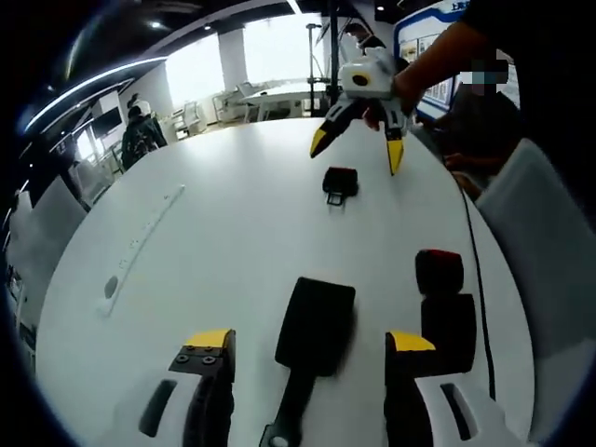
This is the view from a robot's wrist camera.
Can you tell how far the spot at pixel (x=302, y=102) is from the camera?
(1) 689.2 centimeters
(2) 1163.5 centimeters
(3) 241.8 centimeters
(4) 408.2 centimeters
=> (3)
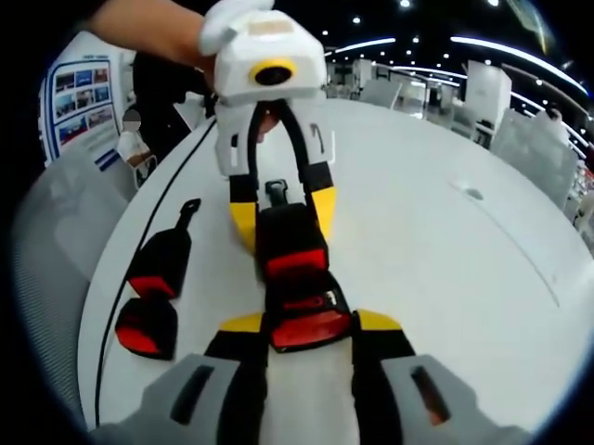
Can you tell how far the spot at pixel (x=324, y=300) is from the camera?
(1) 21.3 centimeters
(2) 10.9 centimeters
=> (2)
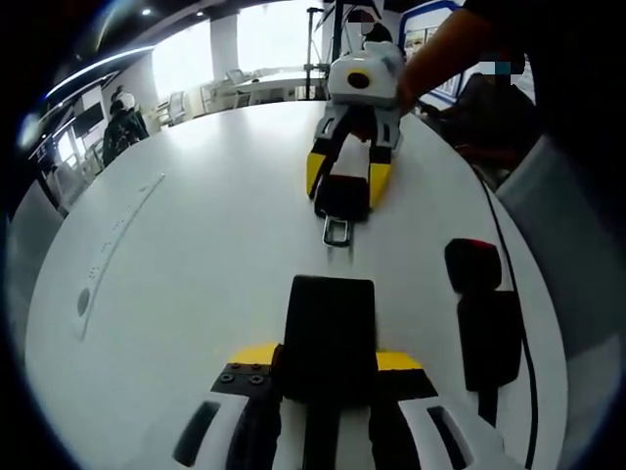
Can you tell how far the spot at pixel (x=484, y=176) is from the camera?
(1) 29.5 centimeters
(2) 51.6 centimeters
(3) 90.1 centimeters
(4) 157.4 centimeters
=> (2)
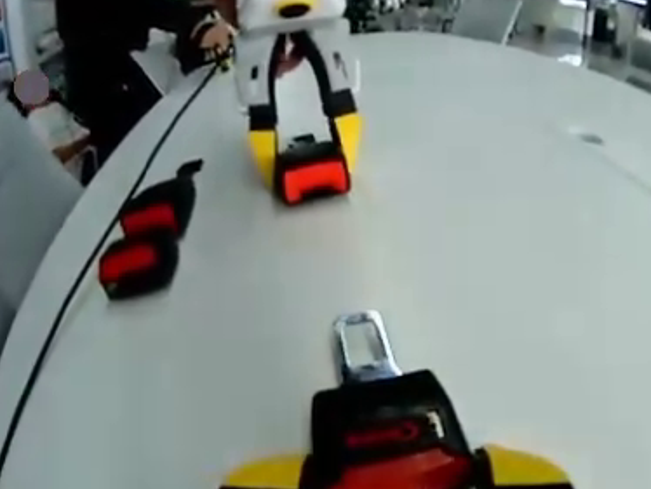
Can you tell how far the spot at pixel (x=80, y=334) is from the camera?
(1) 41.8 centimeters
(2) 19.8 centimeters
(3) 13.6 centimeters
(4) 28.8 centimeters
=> (2)
